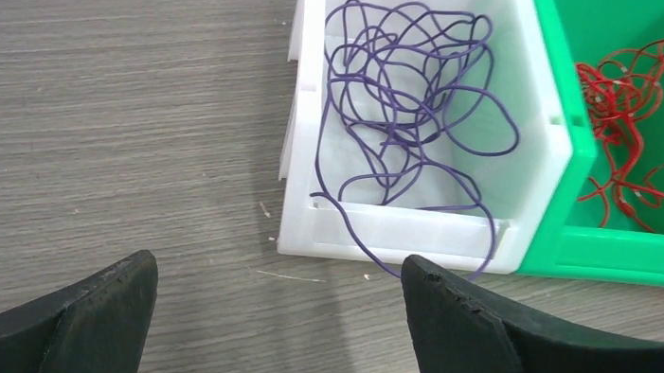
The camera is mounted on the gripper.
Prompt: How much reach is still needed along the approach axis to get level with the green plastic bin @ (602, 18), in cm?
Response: 18.0

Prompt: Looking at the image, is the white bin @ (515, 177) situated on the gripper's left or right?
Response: right

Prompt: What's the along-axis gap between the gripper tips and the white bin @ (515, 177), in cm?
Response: 5.4

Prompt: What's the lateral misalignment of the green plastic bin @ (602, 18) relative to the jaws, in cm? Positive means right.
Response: 20.6

